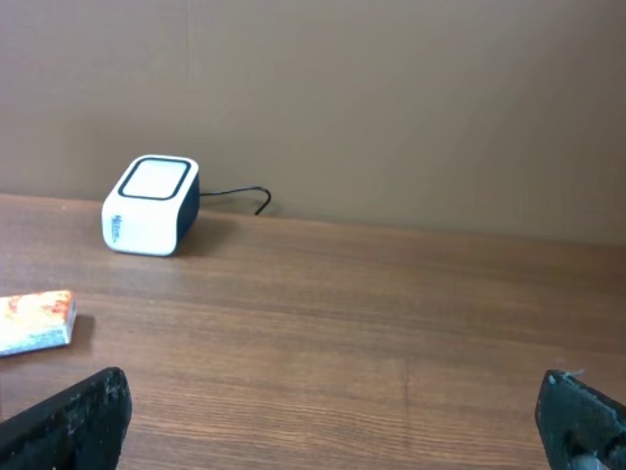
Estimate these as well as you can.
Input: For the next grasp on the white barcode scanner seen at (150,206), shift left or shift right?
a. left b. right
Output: a
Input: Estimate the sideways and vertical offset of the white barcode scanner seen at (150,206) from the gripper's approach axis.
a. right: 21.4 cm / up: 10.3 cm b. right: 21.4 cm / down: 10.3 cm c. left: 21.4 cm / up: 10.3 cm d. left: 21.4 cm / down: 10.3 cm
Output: d
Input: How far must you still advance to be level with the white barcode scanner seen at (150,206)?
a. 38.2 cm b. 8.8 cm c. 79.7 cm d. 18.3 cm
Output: a
